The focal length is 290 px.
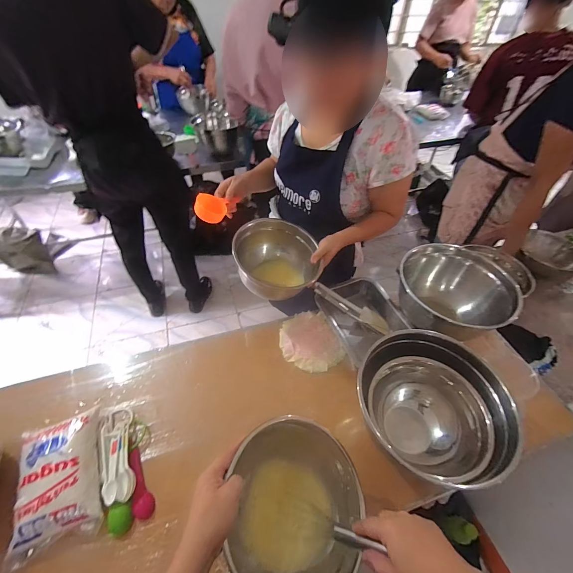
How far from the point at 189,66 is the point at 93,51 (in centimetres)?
113.9

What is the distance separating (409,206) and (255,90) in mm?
1927

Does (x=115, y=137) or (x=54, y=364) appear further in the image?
(x=54, y=364)

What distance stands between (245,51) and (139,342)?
4.490 feet

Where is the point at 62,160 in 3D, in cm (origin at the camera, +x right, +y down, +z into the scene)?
(-107.7, -60.5, 139.6)

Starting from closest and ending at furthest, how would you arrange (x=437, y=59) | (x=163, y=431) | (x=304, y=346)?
(x=163, y=431)
(x=304, y=346)
(x=437, y=59)

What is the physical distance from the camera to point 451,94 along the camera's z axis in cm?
199.4

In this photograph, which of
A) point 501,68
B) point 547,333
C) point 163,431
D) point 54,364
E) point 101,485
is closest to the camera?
point 101,485

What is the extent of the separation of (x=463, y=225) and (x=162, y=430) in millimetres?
1319

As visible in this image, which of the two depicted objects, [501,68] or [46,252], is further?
[46,252]

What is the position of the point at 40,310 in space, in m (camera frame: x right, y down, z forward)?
(-1.375, 0.135, 1.624)

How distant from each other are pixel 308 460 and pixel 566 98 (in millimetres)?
1228

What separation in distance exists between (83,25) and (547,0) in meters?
1.83

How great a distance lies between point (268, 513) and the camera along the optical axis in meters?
0.49

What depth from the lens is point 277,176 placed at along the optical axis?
2.692 ft

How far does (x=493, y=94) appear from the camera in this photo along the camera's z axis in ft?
4.57

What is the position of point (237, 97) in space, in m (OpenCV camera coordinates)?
(-0.187, -0.720, 1.104)

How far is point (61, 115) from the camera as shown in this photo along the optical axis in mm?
886

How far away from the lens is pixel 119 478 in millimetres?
521

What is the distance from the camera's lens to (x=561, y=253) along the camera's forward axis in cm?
110.0

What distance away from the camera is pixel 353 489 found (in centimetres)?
48.2

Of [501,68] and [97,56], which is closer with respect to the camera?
[97,56]

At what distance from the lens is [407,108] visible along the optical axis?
194.5cm
